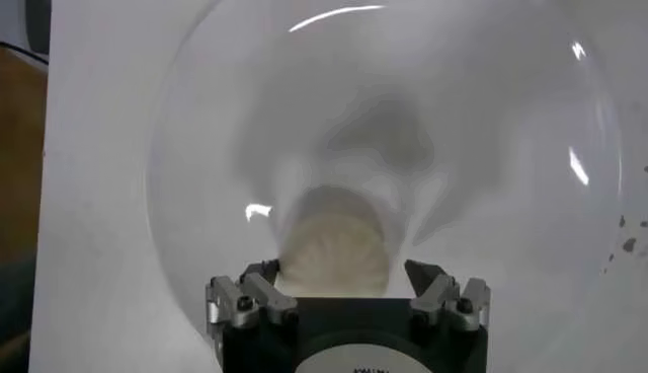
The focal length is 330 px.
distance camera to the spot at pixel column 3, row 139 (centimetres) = 101.0
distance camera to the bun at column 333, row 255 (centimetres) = 24.4
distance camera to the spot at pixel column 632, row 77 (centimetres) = 23.1
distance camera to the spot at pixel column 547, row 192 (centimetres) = 23.5
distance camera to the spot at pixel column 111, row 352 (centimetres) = 26.4
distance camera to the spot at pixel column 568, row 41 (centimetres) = 20.6
